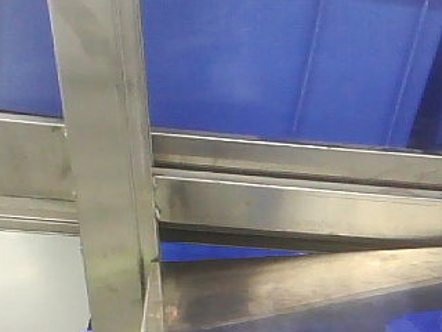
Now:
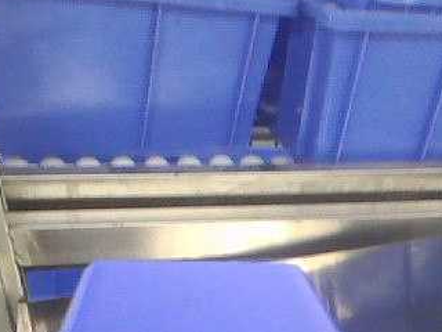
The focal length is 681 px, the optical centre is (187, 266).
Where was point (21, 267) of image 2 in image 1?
[159, 222]
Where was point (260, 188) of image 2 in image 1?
[421, 172]
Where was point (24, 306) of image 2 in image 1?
[156, 266]
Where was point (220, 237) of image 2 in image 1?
[374, 214]
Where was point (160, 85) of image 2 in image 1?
[318, 67]
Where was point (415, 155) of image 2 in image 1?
out of view
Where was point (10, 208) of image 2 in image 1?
[155, 164]
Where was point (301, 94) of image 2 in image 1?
out of view
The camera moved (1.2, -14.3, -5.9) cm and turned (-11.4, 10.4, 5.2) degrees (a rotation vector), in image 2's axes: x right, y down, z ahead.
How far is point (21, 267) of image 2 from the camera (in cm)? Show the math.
Match in image 1: (159, 222)
Lens distortion: small
Without the rotation = (159, 222) rotated by (11.4, -10.4, -5.2) degrees = (19, 88)
Disparity in y = 88 - 267 = -179 px
Pixels from centre = 88 - 266 = -178 px
Depth = (focal length × move down - pixels from centre × move ahead) / disparity = (681 × (-14.3) - (-178) × (-5.9)) / (-179) = (-9738.3 - 1050.2) / (-179) = -10788.5 / (-179) = 60.3 cm
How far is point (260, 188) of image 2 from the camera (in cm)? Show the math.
Match in image 1: (421, 172)
Lens distortion: small
Without the rotation = (421, 172) rotated by (11.4, -10.4, -5.2) degrees = (282, 20)
Disparity in y = 20 - 188 = -168 px
Pixels from centre = 20 - 266 = -246 px
Depth = (focal length × move down - pixels from centre × move ahead) / disparity = (681 × (-14.3) - (-246) × (-5.9)) / (-168) = (-9738.3 - 1451.4) / (-168) = -11189.7 / (-168) = 66.6 cm
